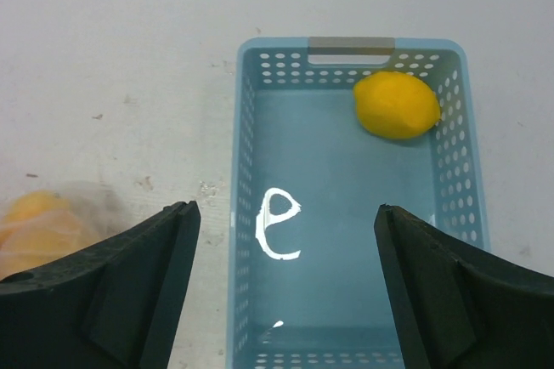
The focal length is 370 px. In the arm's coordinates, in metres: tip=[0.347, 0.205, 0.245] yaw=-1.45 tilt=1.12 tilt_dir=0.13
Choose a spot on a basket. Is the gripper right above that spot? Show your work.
Basket: pixel (243, 173)
Where the gripper would land: (293, 239)
Gap right in the image ≈ -0.045 m
Gap up in the image ≈ 0.056 m
Image right, in the arm's axes = (cos(yaw), sin(yaw)) = (cos(-1.45), sin(-1.45)) = (0.121, -0.993)
Image up, in the arm's axes = (-sin(yaw), cos(yaw)) = (0.993, 0.121)
Move = gap right × image right + gap up × image up = -0.045 × (0.121, -0.993) + 0.056 × (0.993, 0.121) = (0.050, 0.051) m
New position = tip + move = (0.347, 0.205) + (0.050, 0.051) = (0.397, 0.256) m
Length of the move = √(0.050² + 0.051²) = 0.071 m
Lined up (within 0.02 m)? 0.071 ≥ 0.02, so no
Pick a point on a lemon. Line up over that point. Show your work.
Lemon: pixel (397, 105)
Where the gripper would land: (293, 239)
Gap right in the image ≈ 0.098 m
Gap up in the image ≈ 0.119 m
Image right, in the arm's axes = (cos(yaw), sin(yaw)) = (cos(-1.45), sin(-1.45)) = (0.121, -0.993)
Image up, in the arm's axes = (-sin(yaw), cos(yaw)) = (0.993, 0.121)
Move = gap right × image right + gap up × image up = 0.098 × (0.121, -0.993) + 0.119 × (0.993, 0.121) = (0.130, -0.083) m
New position = tip + move = (0.347, 0.205) + (0.130, -0.083) = (0.477, 0.122) m
Length of the move = √(0.130² + (-0.083)²) = 0.154 m
Lined up to begin with (within 0.02 m)? 0.154 ≥ 0.02, so no
